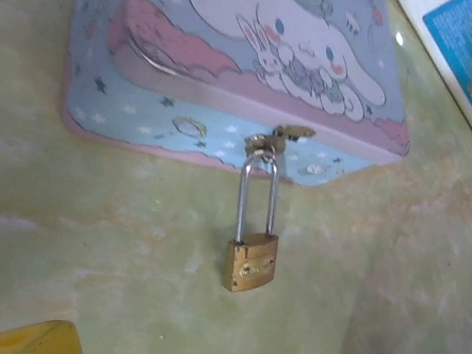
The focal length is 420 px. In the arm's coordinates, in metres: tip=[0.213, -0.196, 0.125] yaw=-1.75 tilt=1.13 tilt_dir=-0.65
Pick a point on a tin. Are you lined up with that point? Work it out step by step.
Tin: pixel (149, 48)
Going straight down, the gripper lands at: (92, 340)
Offset right in the picture ≈ -0.028 m, after correcting for the viewing angle (in raw pixels, the point is right of the landing spot)
Offset up in the picture ≈ 0.085 m
Picture right, in the arm's axes = (cos(yaw), sin(yaw)) = (cos(-1.75), sin(-1.75)) = (-0.178, -0.984)
Picture up, in the arm's axes = (-sin(yaw), cos(yaw)) = (0.984, -0.178)
Move = offset right × picture right + offset up × picture up = -0.028 × (-0.178, -0.984) + 0.085 × (0.984, -0.178) = (0.089, 0.012) m
Target = tip + move = (0.213, -0.196) + (0.089, 0.012) = (0.302, -0.184) m
Distance to move = √(0.089² + 0.012²) = 0.090 m
Lined up (within 0.02 m)? 0.090 ≥ 0.02, so no
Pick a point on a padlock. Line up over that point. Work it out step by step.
Padlock: pixel (249, 260)
Going straight down, the gripper lands at: (92, 340)
Offset right in the picture ≈ 0.065 m
Offset up in the picture ≈ 0.042 m
Picture right, in the arm's axes = (cos(yaw), sin(yaw)) = (cos(-1.75), sin(-1.75)) = (-0.178, -0.984)
Picture up, in the arm's axes = (-sin(yaw), cos(yaw)) = (0.984, -0.178)
Move = offset right × picture right + offset up × picture up = 0.065 × (-0.178, -0.984) + 0.042 × (0.984, -0.178) = (0.030, -0.071) m
Target = tip + move = (0.213, -0.196) + (0.030, -0.071) = (0.243, -0.267) m
Distance to move = √(0.030² + (-0.071)²) = 0.077 m
Lined up before the move (within 0.02 m)? 0.077 ≥ 0.02, so no
